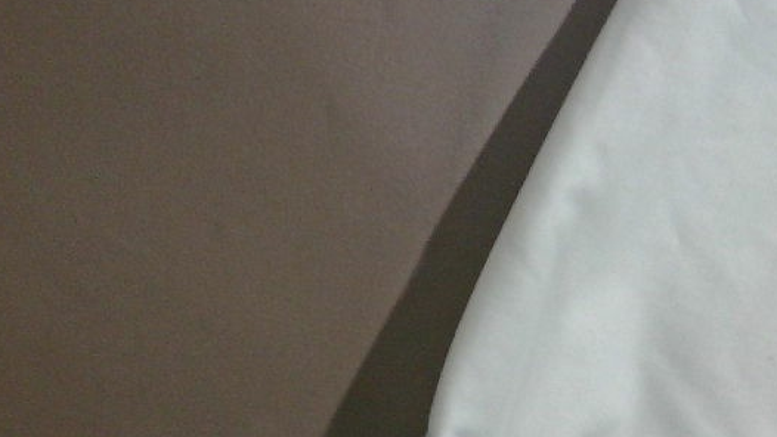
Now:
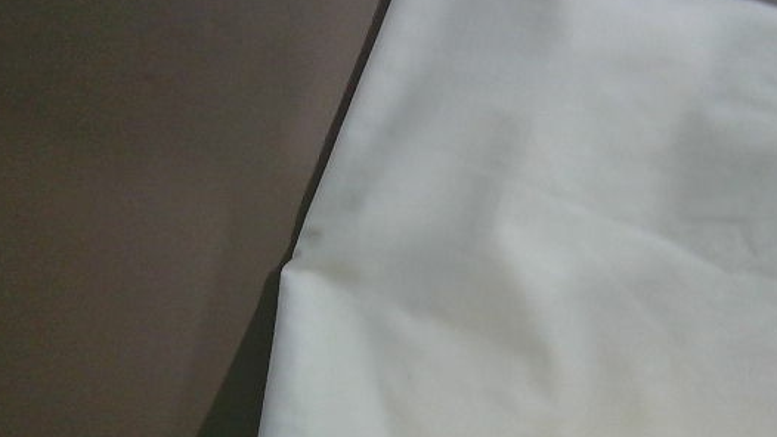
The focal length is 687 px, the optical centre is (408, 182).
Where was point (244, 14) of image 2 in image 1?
out of view
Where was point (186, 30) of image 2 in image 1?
out of view
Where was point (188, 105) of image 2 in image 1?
out of view
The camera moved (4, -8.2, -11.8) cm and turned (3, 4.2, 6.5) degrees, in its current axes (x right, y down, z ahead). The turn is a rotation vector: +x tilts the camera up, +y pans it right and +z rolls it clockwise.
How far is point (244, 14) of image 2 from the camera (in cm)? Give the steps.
Same point in image 1: out of view, so can't triangulate
Depth by eye ≈ 28.8 cm
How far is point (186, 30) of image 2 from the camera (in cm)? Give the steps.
Same point in image 1: out of view, so can't triangulate
Depth by eye ≈ 28.3 cm
